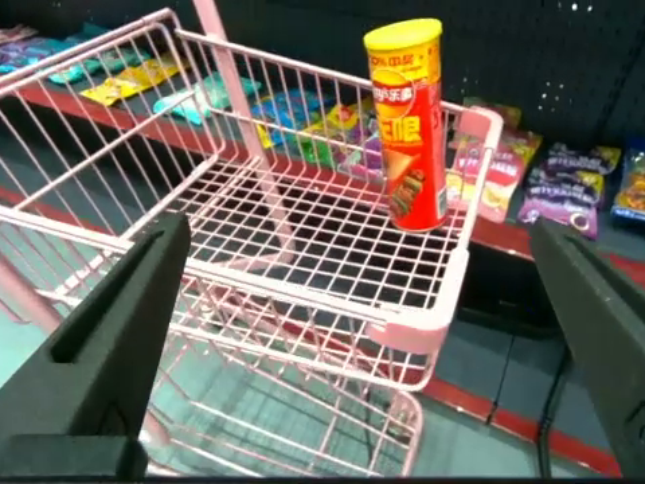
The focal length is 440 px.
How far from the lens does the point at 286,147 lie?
0.799 m

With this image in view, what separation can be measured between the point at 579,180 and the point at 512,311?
1.243ft

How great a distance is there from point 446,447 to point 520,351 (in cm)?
26.2

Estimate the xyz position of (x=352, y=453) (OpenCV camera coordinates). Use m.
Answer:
(0.064, 0.440, 0.891)

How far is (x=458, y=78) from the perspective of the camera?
84.4cm

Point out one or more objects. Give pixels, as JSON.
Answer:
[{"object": "pink wire cart", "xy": [438, 316]}]

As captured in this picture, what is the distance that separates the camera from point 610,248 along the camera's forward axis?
600mm

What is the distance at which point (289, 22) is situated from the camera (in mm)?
938

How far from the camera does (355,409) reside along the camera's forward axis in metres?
0.949

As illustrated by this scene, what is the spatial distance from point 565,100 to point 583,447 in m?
0.649

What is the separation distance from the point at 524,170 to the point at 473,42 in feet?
0.883

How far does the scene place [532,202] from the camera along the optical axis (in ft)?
2.177

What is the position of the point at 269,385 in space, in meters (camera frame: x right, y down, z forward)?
(-0.124, 0.338, 1.020)

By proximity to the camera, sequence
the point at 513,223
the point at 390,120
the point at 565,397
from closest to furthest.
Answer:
the point at 390,120 < the point at 513,223 < the point at 565,397

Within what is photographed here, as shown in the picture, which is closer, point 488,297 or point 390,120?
point 390,120

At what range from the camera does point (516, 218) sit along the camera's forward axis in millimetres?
648

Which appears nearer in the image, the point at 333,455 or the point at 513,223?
the point at 513,223

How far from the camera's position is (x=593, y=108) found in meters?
0.765
